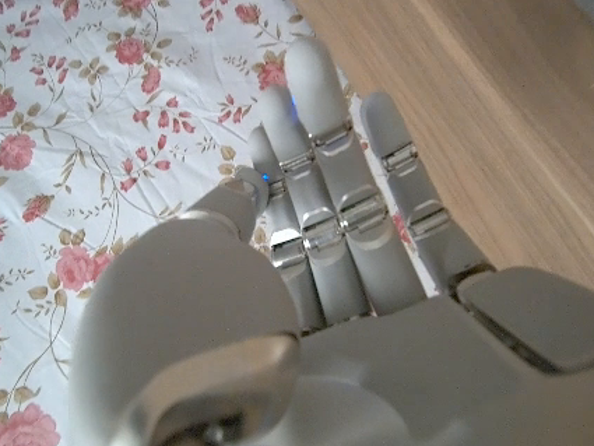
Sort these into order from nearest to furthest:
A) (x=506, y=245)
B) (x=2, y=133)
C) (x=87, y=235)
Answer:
(x=506, y=245) < (x=87, y=235) < (x=2, y=133)

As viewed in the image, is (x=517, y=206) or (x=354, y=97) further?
(x=354, y=97)

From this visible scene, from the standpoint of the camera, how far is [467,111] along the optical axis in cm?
32.4

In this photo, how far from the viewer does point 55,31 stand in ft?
1.73

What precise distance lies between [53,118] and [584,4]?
0.62 metres

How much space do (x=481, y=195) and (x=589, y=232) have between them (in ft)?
0.35

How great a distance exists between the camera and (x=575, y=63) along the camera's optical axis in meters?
0.23

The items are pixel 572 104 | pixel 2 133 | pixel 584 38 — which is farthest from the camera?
pixel 2 133

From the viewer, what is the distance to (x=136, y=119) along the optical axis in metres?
0.48

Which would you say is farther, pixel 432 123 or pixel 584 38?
pixel 432 123

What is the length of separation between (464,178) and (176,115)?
411 mm

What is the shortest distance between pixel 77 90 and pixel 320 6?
39.1cm

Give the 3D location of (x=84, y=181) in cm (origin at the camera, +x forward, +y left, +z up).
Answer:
(45.1, 31.0, 5.5)

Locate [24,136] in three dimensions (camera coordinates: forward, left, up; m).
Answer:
(0.473, 0.415, 0.120)

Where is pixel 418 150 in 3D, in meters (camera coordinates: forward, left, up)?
(0.423, -0.162, 0.088)

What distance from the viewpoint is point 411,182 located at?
0.374 feet

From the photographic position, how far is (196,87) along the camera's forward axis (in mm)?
495

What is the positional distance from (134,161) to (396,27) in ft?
1.25

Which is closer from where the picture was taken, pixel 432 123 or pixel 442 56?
pixel 442 56

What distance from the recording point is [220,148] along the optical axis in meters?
0.47

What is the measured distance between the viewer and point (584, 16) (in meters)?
0.21

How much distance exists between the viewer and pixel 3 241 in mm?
422

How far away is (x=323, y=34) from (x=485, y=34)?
26.7cm
